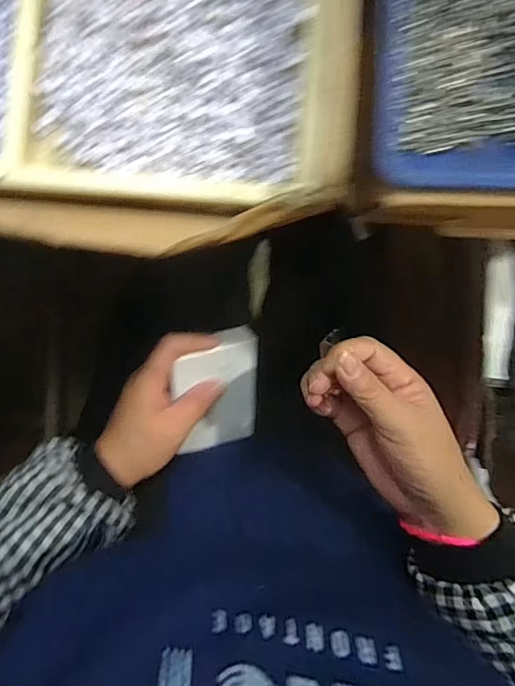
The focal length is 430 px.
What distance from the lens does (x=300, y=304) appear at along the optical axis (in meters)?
0.853

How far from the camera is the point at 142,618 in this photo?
0.749 ft

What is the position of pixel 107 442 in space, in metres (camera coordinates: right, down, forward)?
(-0.117, 0.072, 0.334)

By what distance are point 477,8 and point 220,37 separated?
13.1 cm

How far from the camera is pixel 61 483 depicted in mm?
301

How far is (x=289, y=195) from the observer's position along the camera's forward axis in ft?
0.662

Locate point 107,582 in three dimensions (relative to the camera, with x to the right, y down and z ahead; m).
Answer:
(-0.079, 0.114, 0.236)

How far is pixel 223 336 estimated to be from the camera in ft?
1.185

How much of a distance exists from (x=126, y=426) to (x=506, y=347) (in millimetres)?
536

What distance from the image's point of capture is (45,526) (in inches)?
12.07

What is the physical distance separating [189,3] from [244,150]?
0.286ft

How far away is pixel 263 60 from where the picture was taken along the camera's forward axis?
205 millimetres

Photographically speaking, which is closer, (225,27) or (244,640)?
(225,27)

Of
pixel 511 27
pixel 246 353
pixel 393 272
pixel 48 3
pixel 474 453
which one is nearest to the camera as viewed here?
pixel 48 3

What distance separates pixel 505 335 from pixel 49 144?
25.00 inches

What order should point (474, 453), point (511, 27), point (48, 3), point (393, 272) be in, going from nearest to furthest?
point (48, 3) < point (511, 27) < point (474, 453) < point (393, 272)

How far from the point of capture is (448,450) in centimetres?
31.5

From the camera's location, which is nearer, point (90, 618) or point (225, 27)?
point (225, 27)

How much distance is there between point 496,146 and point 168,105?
16.5 cm

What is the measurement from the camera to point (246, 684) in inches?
8.89

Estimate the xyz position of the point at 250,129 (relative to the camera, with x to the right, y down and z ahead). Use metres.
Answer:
(-0.004, -0.111, 0.210)

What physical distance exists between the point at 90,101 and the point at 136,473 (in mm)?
260

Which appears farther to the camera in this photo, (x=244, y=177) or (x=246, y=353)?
(x=246, y=353)
